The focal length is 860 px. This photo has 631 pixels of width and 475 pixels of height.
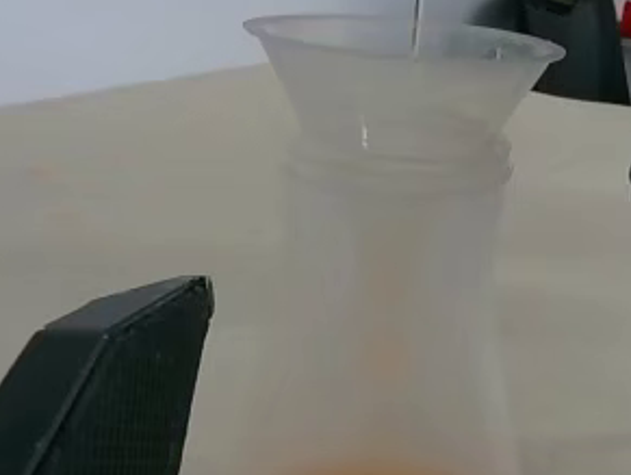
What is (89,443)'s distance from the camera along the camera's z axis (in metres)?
0.07

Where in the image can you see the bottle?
(380, 450)

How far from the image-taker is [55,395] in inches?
2.76

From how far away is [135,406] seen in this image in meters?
0.08

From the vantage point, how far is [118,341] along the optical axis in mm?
78

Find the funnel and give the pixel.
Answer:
[404,66]

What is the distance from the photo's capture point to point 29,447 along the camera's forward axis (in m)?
0.07
